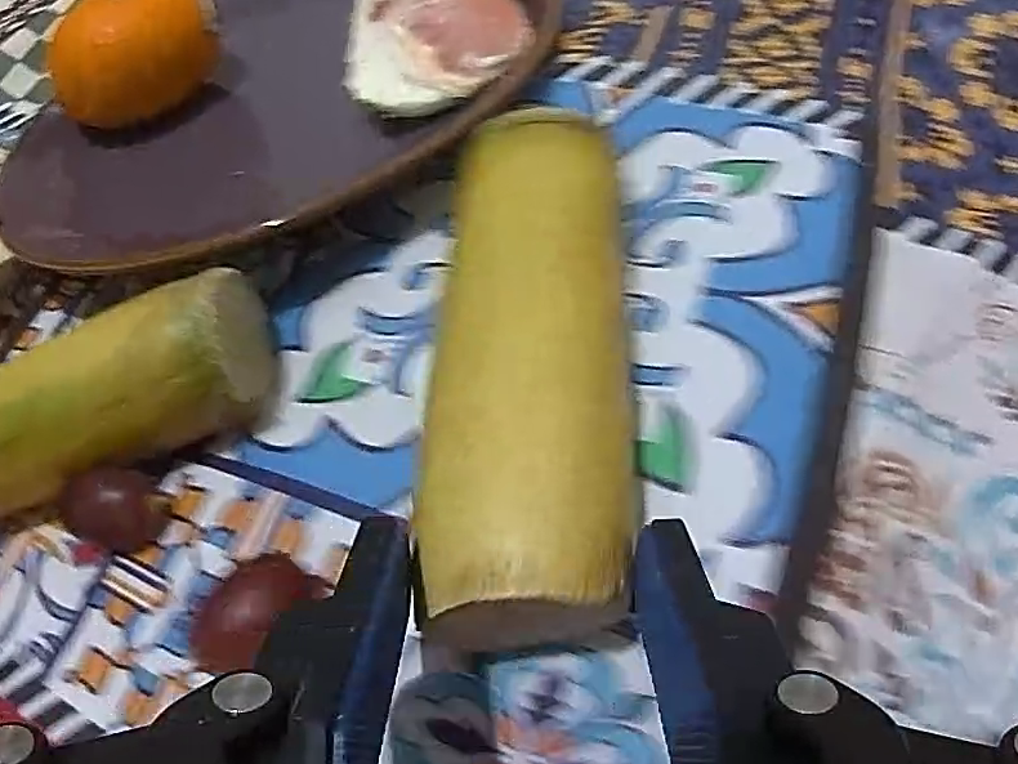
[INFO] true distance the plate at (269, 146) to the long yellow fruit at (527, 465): 6.0 in
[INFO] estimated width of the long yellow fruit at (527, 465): 1.4 in
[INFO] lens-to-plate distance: 9.1 in
